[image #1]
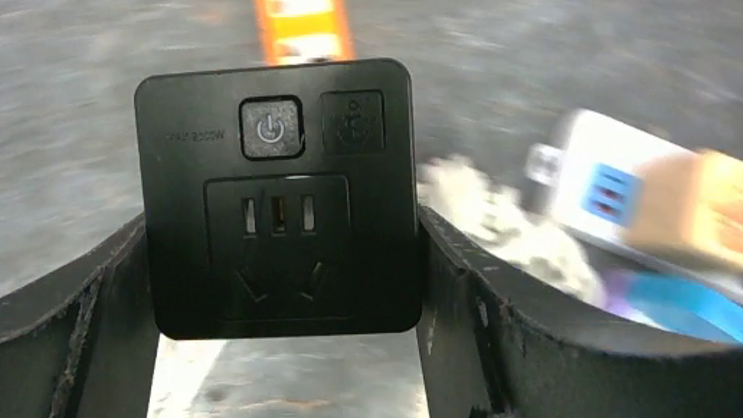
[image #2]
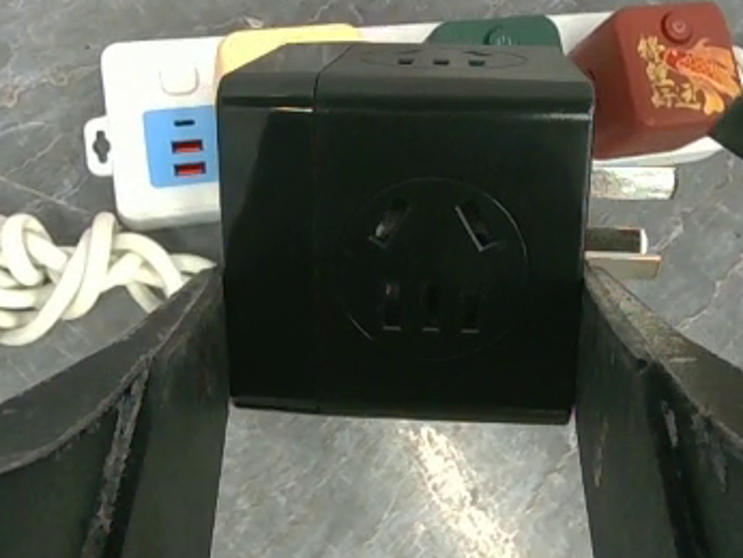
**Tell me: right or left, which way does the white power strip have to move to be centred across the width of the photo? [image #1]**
left

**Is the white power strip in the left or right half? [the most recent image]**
left

